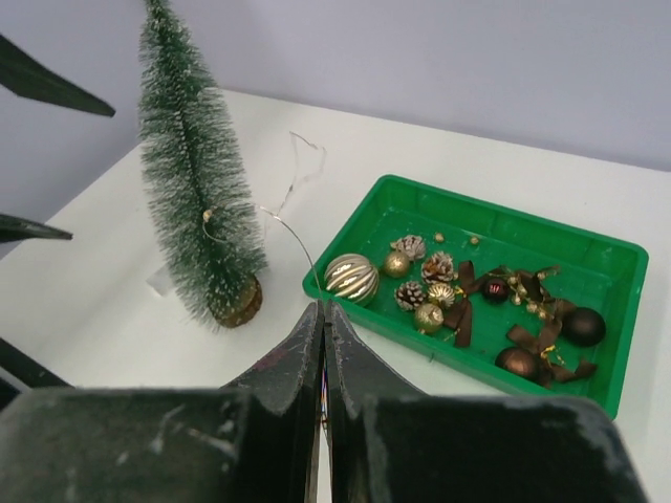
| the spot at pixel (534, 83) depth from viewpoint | 67.0 cm. |
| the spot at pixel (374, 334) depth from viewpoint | 54.8 cm. |
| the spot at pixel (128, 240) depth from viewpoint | 72.6 cm. |
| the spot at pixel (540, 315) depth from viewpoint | 50.4 cm. |
